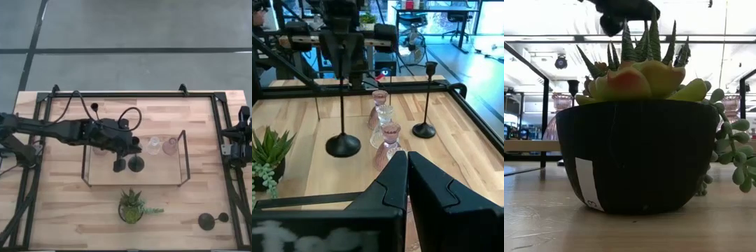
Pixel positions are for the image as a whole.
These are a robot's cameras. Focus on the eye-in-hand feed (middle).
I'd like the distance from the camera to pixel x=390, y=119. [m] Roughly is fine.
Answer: The camera is 0.50 m from pixel x=390, y=119.
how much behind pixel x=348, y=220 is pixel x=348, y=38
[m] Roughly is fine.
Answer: 0.34 m farther.
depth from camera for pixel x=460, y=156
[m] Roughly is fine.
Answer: Close to 0.57 m.
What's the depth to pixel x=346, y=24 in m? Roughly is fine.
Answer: I'd say 0.38 m.
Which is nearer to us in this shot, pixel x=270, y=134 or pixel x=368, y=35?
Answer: It's pixel x=368, y=35.
